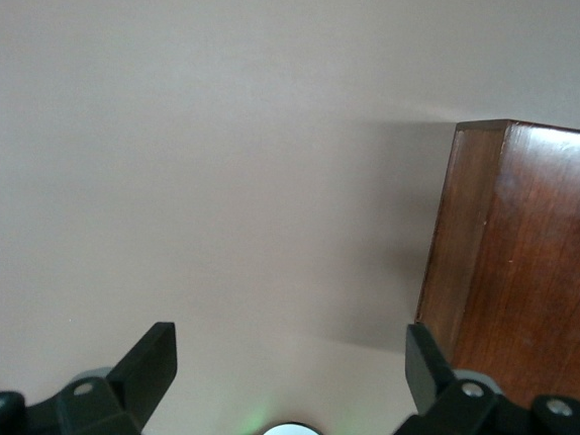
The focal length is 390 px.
**Is the dark wooden box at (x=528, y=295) inside 0.16 meters of the manipulator's finger tips? Write 1 for yes and 0 for no.**
0

